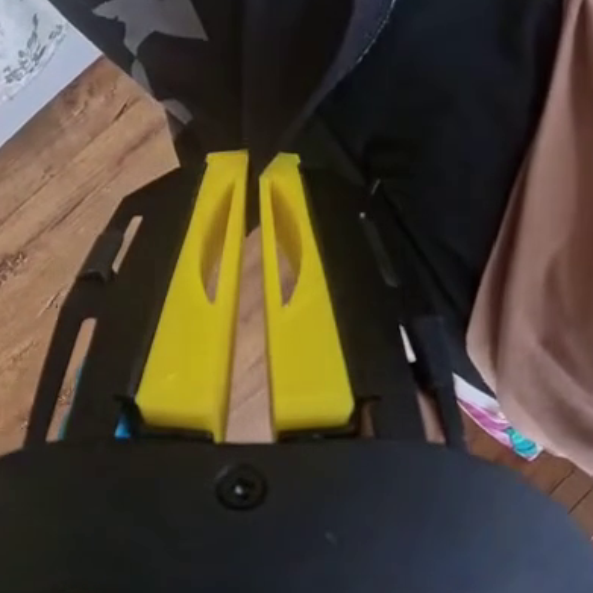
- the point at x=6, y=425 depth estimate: 1067 mm.
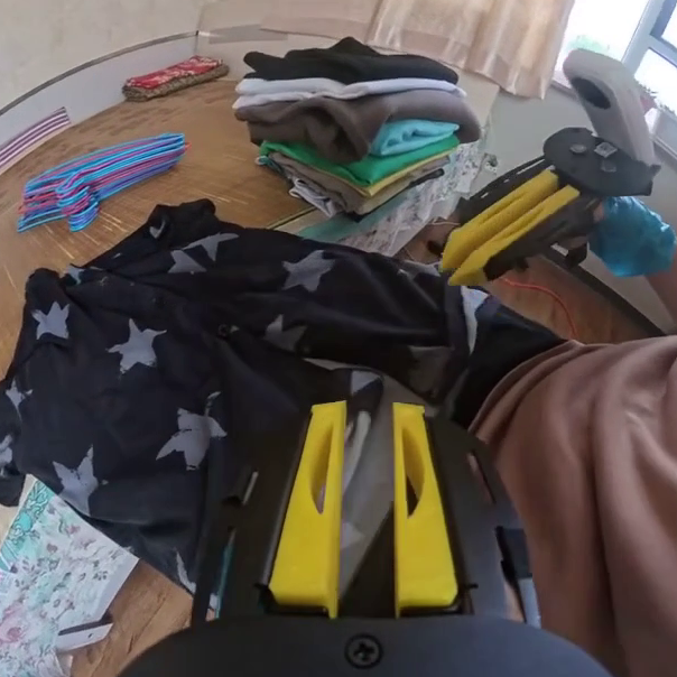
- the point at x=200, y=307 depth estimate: 479 mm.
